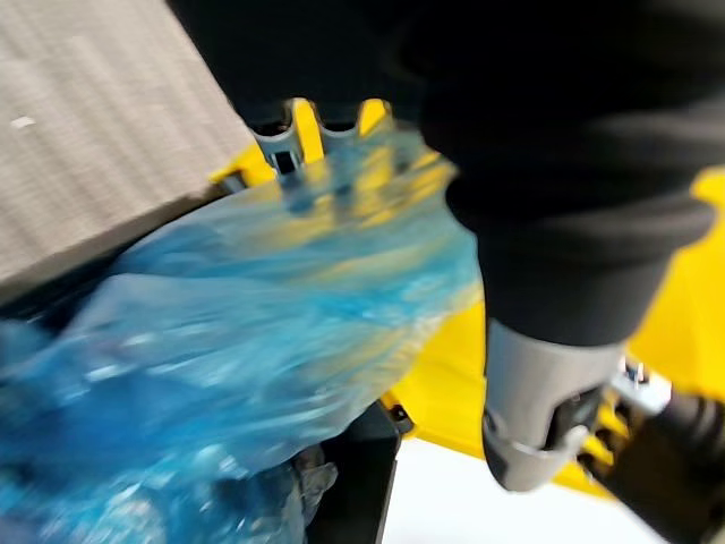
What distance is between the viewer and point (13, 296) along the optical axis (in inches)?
7.95

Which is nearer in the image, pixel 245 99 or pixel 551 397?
pixel 245 99

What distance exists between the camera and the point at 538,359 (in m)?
0.095

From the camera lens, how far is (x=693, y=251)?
0.852 feet

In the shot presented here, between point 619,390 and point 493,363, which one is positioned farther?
point 619,390

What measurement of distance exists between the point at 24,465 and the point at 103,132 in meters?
0.634

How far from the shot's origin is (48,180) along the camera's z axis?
1.618 ft

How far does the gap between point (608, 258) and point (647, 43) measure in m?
0.030

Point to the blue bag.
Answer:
(227,340)

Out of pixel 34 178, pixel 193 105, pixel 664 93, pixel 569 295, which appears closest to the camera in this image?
pixel 664 93

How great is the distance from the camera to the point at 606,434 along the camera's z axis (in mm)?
182

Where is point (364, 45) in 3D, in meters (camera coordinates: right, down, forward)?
(-0.002, -0.042, 0.061)

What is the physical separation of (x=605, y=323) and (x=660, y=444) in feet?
0.429

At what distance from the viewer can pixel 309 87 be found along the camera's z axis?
0.075 meters

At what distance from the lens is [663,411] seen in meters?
0.147

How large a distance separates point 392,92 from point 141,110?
79.7cm

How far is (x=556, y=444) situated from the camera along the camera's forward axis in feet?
0.397

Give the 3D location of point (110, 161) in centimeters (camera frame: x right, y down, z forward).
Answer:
(-44.9, -20.4, 57.9)
